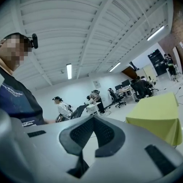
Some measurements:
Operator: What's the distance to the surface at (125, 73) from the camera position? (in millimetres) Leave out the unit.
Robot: 5613
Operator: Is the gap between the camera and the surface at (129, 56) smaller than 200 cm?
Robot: No
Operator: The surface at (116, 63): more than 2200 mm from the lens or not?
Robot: Yes
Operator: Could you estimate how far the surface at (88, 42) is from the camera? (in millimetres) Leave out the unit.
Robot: 1342
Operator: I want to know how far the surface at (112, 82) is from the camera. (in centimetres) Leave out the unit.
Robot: 454.5
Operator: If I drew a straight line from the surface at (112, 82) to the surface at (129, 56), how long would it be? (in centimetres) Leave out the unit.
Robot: 249.3
